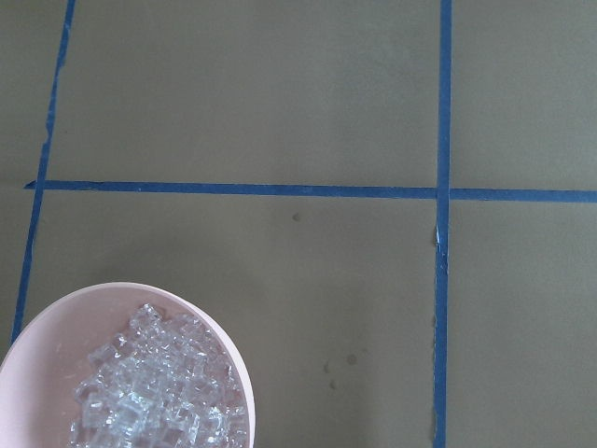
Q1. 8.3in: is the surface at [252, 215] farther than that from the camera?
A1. Yes

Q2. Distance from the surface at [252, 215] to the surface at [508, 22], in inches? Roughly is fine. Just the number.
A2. 12

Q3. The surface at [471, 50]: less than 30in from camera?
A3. Yes

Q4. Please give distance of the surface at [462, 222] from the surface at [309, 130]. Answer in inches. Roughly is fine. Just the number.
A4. 6

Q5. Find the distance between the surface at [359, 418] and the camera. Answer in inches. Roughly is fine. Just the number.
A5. 14

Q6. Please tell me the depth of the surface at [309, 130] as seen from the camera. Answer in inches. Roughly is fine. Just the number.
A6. 16

